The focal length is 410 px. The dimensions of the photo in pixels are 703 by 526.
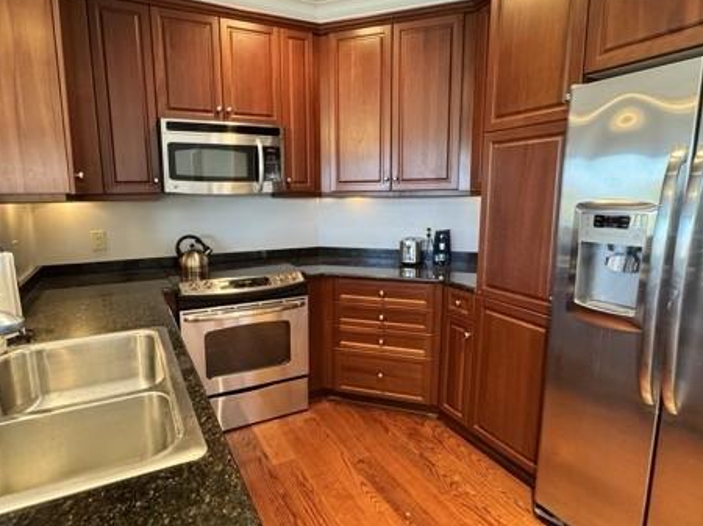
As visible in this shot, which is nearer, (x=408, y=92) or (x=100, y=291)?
(x=100, y=291)

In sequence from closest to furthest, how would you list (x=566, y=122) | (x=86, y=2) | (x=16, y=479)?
(x=16, y=479) → (x=566, y=122) → (x=86, y=2)

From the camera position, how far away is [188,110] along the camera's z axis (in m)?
2.27

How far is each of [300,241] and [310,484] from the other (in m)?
1.69

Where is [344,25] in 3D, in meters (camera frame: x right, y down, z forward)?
(-0.06, -1.50, 2.58)

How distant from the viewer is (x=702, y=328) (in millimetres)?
1270

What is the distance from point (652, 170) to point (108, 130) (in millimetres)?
2384

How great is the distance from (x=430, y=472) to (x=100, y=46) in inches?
108

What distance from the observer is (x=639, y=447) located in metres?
1.45

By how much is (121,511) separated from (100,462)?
1.54ft

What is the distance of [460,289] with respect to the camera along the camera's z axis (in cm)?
227

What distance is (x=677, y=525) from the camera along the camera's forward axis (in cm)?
139

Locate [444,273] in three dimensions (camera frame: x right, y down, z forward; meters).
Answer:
(0.54, 0.06, 2.55)

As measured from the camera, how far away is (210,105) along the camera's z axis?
2321 millimetres

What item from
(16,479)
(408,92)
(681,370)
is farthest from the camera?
(408,92)

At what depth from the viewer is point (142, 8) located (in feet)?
6.88

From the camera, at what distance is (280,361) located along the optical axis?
247cm

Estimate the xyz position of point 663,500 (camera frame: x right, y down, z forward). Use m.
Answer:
(0.97, 0.74, 1.41)

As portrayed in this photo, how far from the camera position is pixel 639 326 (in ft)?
4.55

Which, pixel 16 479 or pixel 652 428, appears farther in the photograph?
pixel 652 428

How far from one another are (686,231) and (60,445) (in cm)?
172

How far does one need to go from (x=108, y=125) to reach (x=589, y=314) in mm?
2390

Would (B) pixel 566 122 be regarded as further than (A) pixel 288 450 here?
No
